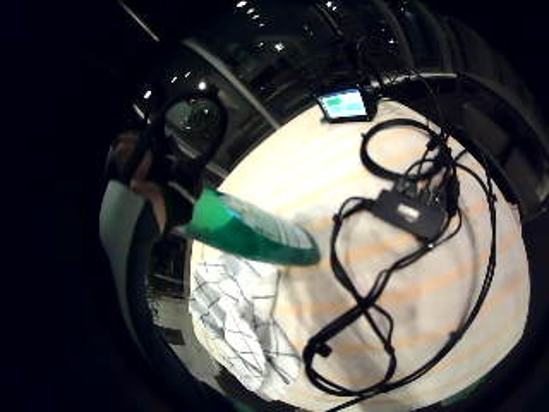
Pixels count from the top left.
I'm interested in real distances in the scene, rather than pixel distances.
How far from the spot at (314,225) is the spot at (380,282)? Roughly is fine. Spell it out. Thirteen centimetres
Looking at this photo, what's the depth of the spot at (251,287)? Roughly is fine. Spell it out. Twenty-three centimetres
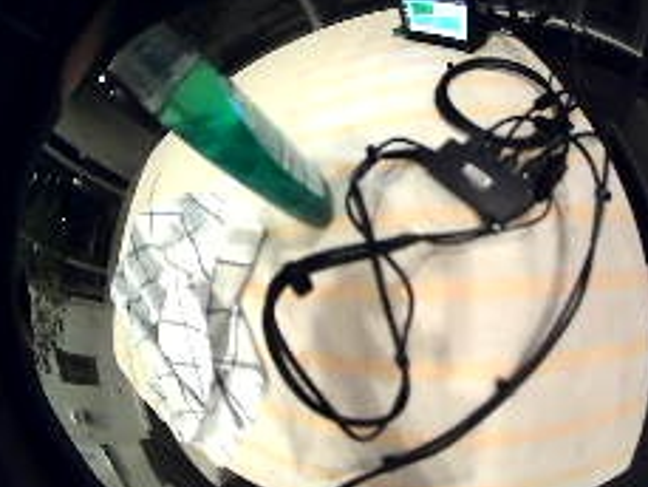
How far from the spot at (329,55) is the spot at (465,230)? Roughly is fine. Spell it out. Thirty-nine centimetres
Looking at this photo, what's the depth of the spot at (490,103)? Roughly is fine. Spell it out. Nineteen centimetres
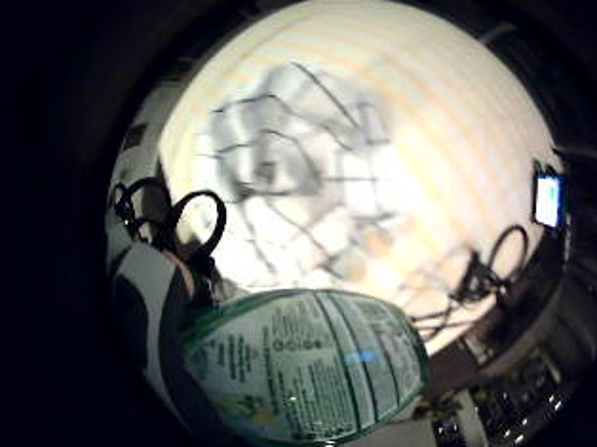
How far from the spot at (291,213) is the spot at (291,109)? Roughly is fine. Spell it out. Seventeen centimetres
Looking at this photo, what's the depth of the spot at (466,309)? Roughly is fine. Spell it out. Sixteen centimetres
